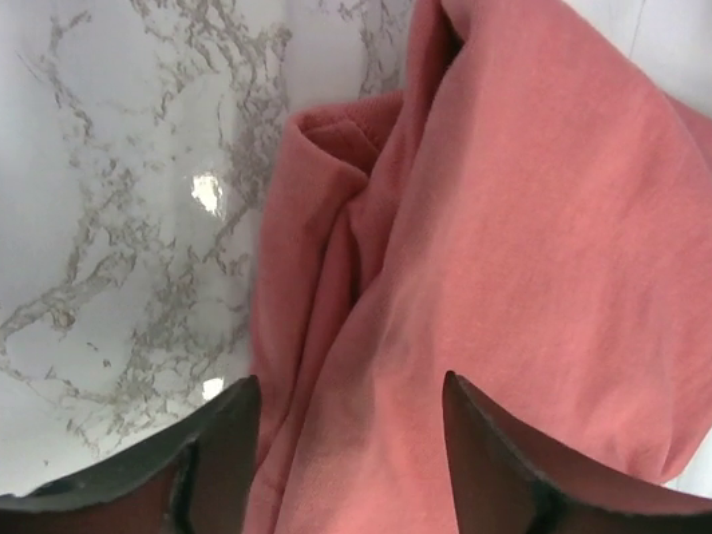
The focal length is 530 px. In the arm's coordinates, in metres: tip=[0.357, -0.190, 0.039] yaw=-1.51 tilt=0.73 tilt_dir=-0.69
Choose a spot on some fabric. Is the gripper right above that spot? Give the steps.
Fabric: pixel (526, 224)
Going straight down, the gripper lands at: (348, 388)
Offset right in the image ~ 0.064 m
Offset up in the image ~ 0.041 m
Image right, in the arm's axes = (cos(yaw), sin(yaw)) = (cos(-1.51), sin(-1.51)) = (0.061, -0.998)
Image up, in the arm's axes = (-sin(yaw), cos(yaw)) = (0.998, 0.061)
Move = offset right * image right + offset up * image up = 0.064 * (0.061, -0.998) + 0.041 * (0.998, 0.061) = (0.045, -0.061) m
Goal = tip + move = (0.357, -0.190) + (0.045, -0.061) = (0.402, -0.251) m
Distance to move = sqrt(0.045**2 + (-0.061)**2) = 0.076 m
Lined up (within 0.02 m)? 0.076 >= 0.02, so no
